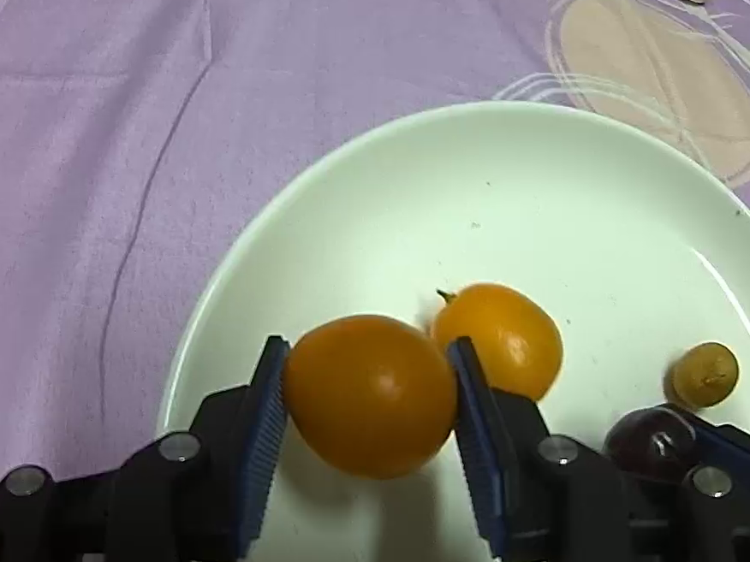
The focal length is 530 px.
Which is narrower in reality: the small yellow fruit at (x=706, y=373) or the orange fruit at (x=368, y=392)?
the small yellow fruit
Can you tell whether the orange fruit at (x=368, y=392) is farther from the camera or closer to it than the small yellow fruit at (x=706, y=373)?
closer
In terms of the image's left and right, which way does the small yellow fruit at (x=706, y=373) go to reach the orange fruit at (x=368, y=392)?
left
